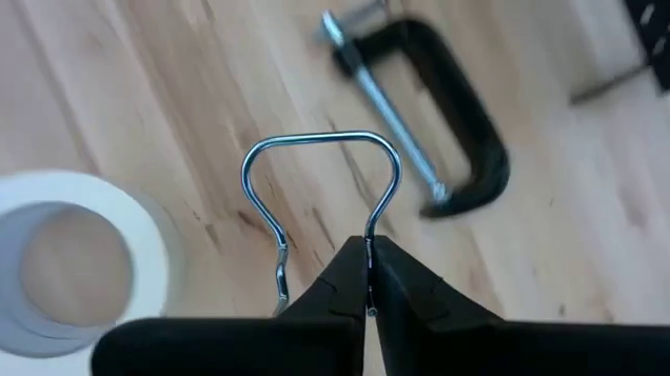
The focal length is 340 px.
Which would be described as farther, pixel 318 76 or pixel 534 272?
pixel 534 272

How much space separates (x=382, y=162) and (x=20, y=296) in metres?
0.243

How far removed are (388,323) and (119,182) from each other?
0.686 ft

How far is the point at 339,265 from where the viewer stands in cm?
8.1

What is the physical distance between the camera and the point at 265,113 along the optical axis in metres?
0.238

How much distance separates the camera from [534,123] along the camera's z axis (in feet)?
0.904

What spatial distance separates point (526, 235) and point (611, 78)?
15.8cm

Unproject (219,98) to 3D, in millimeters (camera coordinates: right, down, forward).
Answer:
(-79, -61, 233)

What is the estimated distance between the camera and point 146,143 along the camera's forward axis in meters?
0.223

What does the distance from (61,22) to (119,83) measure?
0.050m

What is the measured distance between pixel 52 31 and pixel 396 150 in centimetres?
23.8

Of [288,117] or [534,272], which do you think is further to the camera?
[534,272]

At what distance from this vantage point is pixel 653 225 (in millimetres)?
293

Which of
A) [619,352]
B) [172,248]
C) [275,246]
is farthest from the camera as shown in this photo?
[275,246]

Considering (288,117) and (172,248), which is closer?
(172,248)

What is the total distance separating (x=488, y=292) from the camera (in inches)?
10.38

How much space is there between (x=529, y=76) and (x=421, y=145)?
0.366 ft

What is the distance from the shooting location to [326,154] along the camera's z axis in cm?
24.4

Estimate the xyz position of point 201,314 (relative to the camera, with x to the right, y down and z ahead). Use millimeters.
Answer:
(-89, 84, 226)

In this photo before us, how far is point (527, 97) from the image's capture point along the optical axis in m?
0.275

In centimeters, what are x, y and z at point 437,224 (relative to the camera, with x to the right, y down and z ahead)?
(7.8, 2.8, 25.8)

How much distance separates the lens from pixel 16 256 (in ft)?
0.668

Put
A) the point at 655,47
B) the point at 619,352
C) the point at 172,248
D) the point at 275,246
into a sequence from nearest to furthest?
1. the point at 619,352
2. the point at 172,248
3. the point at 275,246
4. the point at 655,47
